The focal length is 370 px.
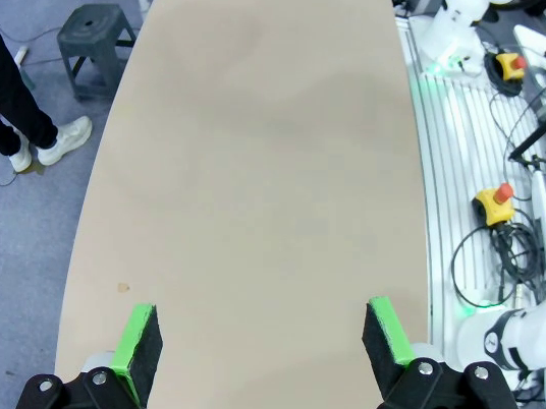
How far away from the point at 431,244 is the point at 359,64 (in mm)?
421

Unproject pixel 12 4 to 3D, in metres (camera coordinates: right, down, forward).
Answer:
(-1.915, -1.502, 1.957)

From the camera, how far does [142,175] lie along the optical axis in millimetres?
612

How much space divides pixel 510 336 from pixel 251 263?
0.47 m

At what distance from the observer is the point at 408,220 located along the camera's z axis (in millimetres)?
621

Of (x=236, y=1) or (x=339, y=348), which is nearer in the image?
(x=339, y=348)

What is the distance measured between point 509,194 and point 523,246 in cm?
17.4

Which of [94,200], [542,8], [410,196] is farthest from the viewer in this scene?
[542,8]

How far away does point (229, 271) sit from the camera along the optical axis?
1.856 ft

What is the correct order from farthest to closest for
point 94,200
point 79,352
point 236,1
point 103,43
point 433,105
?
point 103,43 → point 433,105 → point 236,1 → point 94,200 → point 79,352

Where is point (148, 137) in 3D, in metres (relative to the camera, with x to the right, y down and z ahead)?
(-0.226, -0.122, 0.639)

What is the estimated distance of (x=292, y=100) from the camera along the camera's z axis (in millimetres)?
692

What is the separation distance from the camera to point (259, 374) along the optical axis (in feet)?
1.68

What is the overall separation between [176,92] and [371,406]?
0.66 meters

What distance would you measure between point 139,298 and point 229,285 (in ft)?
0.47

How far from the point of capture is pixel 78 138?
5.121 feet

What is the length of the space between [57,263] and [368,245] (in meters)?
1.35

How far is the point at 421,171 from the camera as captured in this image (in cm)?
65.9

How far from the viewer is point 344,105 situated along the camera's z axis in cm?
69.7

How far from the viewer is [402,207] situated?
630 mm

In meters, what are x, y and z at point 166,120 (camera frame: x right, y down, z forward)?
(-0.196, -0.156, 0.654)

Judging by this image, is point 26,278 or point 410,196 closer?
point 410,196

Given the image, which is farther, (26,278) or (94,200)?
(26,278)
